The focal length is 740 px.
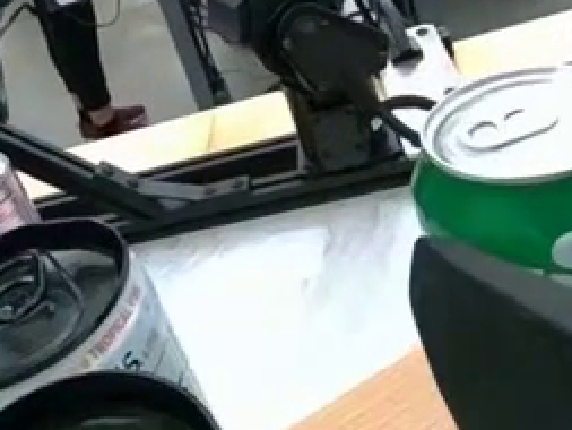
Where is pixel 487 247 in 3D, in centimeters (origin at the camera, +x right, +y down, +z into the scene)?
(4.8, 0.8, 20.1)

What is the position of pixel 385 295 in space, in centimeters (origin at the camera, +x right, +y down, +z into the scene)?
(5.1, 4.3, 42.5)

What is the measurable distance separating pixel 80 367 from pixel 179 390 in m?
0.028

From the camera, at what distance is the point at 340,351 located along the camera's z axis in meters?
0.401

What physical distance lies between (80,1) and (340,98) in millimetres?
1472

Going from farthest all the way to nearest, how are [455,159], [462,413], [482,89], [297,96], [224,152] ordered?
[224,152]
[297,96]
[482,89]
[455,159]
[462,413]

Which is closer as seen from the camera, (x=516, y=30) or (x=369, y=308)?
(x=369, y=308)

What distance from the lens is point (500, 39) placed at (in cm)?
61.5

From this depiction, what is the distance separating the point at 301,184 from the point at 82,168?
15.0cm

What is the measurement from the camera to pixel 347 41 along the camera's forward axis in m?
0.444

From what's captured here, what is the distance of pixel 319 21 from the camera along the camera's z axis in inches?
17.15

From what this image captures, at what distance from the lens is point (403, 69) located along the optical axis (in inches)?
21.57

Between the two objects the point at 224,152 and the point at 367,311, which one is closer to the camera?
the point at 367,311

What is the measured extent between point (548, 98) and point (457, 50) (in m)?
0.426

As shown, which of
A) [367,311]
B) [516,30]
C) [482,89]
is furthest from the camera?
[516,30]

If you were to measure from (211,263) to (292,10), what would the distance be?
0.549 feet

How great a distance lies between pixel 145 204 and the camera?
0.505 metres

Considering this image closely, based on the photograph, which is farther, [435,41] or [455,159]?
[435,41]

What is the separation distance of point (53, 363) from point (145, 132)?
0.527 meters

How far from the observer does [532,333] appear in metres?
0.093

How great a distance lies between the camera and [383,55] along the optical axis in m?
0.457

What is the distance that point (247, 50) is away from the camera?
0.442m

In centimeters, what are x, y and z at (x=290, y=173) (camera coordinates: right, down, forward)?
(0.1, -2.9, 51.4)
